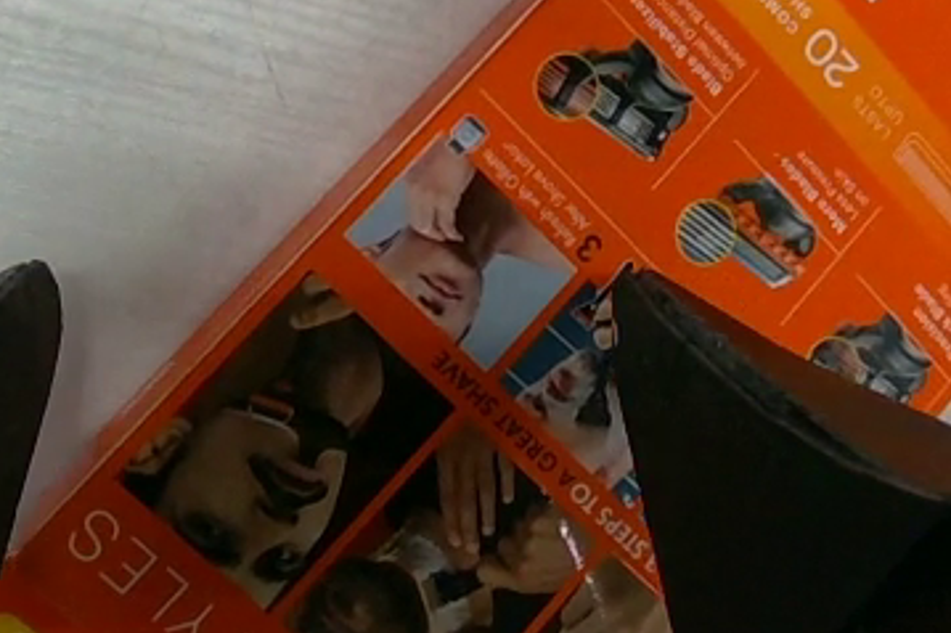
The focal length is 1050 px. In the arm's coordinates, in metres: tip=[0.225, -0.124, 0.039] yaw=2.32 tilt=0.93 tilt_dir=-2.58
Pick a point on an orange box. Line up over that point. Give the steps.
Orange box: pixel (777, 91)
Spot straight below the gripper: (338, 287)
Offset right in the picture ~ 0.069 m
Offset up in the picture ~ 0.030 m
Picture right, in the arm's axes = (cos(yaw), sin(yaw)) = (cos(2.32), sin(2.32)) = (-0.681, 0.732)
Picture up, in the arm's axes = (-sin(yaw), cos(yaw)) = (-0.732, -0.681)
Move = offset right * picture right + offset up * picture up = 0.069 * (-0.681, 0.732) + 0.030 * (-0.732, -0.681) = (-0.069, 0.030) m
New position = tip + move = (0.225, -0.124) + (-0.069, 0.030) = (0.156, -0.094) m
Distance to move = sqrt((-0.069)**2 + 0.030**2) = 0.075 m
Already lined up (within 0.02 m)? 0.075 >= 0.02, so no
